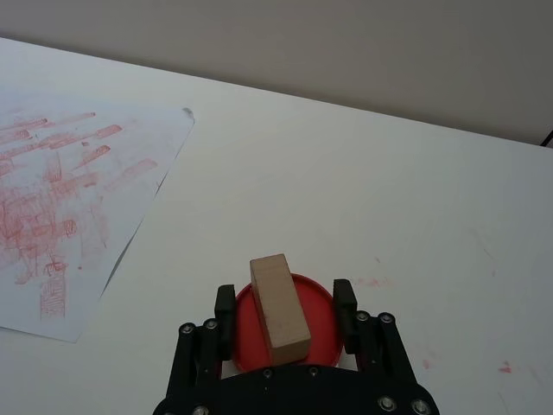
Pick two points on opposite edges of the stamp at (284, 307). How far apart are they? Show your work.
Physical size: about 1.9 cm
Edge pixels: (261, 314), (300, 303)
Size in the image = sqrt((300 - 261)^2 + (314 - 303)^2) = 41 px
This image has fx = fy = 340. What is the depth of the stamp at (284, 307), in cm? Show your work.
Distance = focal length * physical size / size in the image = 340 * 1.9 / 41 = 15.8 cm
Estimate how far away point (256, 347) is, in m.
0.162
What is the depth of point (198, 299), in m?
0.198
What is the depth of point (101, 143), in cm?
27.9
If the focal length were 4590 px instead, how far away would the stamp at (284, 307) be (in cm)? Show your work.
Distance = focal length * physical size / size in the image = 4590 * 1.9 / 41 = 212.7 cm
